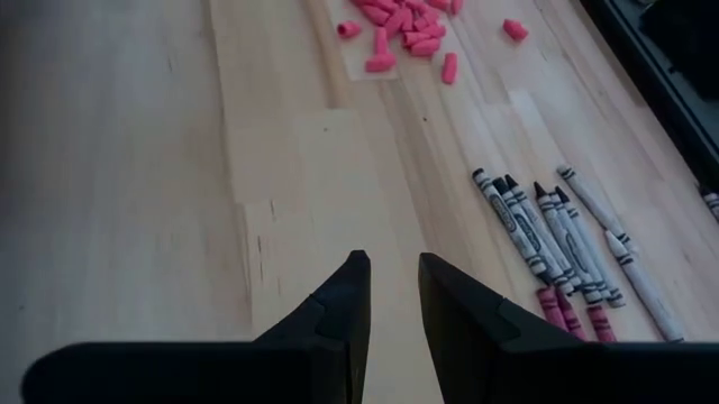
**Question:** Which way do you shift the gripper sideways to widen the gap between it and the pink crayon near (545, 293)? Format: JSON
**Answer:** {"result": "left"}

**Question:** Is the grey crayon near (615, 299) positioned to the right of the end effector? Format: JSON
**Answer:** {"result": true}

